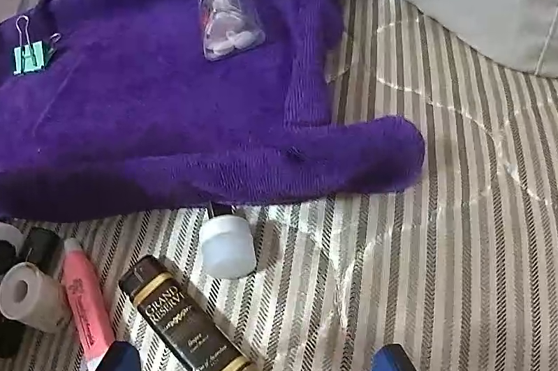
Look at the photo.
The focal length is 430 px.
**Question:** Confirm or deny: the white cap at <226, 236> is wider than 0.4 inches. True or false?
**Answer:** true

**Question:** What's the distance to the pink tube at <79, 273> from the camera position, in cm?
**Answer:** 20.8 centimeters

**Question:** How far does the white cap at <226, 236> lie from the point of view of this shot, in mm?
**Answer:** 184 millimeters

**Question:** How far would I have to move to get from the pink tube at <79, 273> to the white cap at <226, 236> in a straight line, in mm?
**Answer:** 84 millimeters

